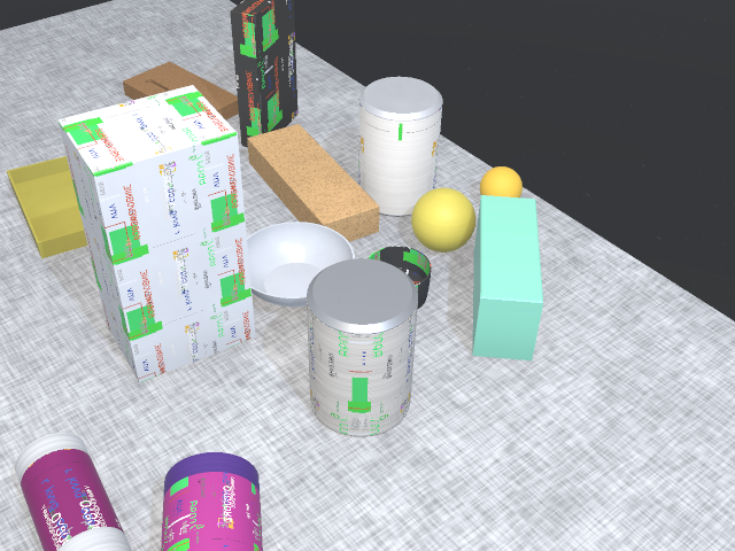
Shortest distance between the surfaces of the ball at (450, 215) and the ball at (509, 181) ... 38 mm
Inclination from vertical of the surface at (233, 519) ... 60 deg
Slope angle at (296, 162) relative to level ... 0 deg
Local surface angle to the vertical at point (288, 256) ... 53 deg
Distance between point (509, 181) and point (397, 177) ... 105 mm
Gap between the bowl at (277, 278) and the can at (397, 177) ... 75 mm
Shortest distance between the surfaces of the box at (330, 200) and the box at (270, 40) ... 13 mm
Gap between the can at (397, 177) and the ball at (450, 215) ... 19 mm
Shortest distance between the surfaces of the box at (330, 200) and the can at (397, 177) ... 6 mm
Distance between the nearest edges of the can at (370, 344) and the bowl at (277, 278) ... 50 mm
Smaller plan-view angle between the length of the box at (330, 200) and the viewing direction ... 31 deg
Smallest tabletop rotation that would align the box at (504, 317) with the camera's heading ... 5 deg
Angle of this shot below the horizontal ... 41 deg
